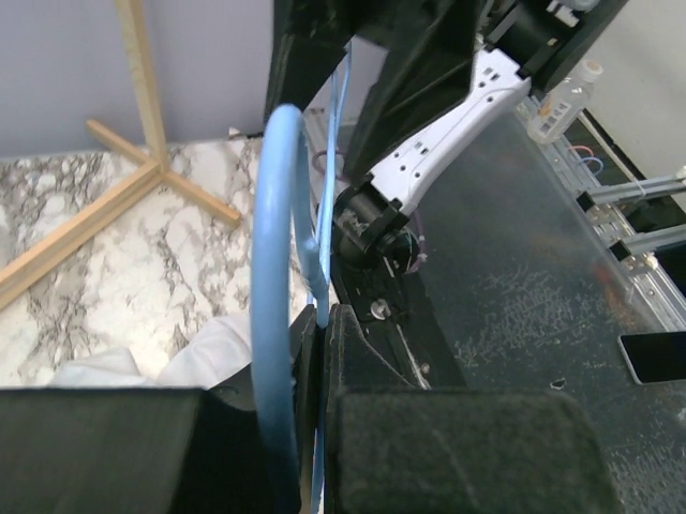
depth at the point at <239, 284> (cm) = 55.5
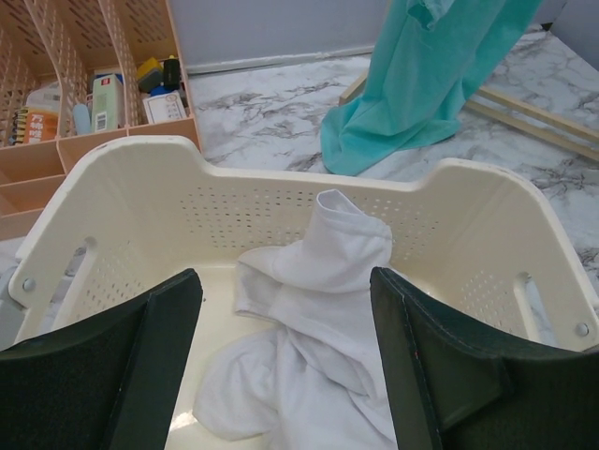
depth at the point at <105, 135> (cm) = 44.5
